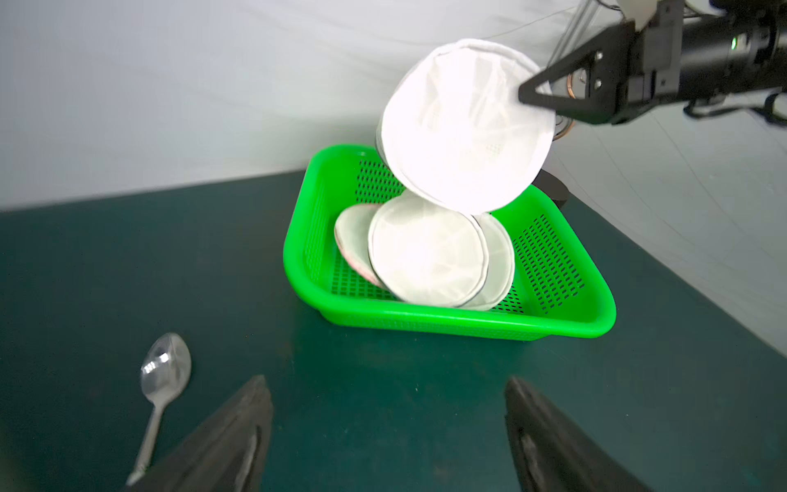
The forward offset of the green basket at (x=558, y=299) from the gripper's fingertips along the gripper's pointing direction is 9.1 inches.
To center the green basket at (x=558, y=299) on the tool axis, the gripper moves 9.0 inches to the right and 5.8 inches down.
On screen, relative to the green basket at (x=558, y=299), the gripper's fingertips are lower.
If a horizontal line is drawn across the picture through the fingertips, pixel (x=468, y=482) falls below it.
